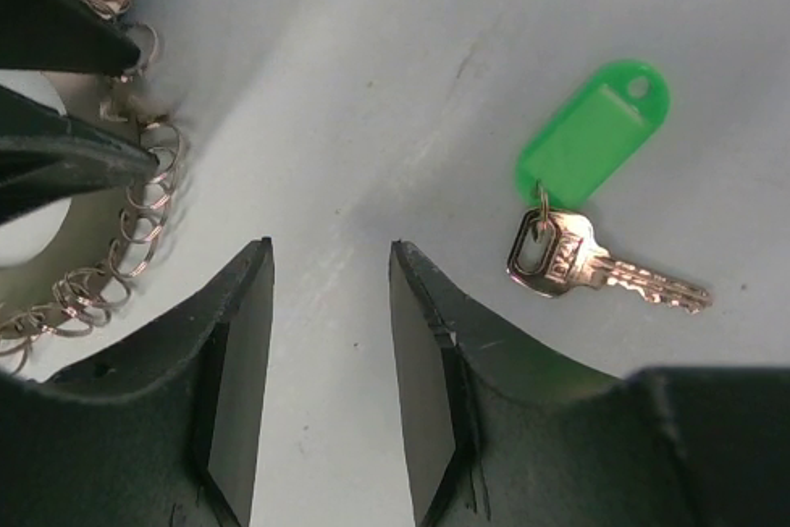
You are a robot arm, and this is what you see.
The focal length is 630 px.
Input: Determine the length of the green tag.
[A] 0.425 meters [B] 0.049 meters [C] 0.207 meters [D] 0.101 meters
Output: B
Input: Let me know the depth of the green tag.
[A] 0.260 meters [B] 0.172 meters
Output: B
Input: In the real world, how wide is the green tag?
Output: 0.022 meters.
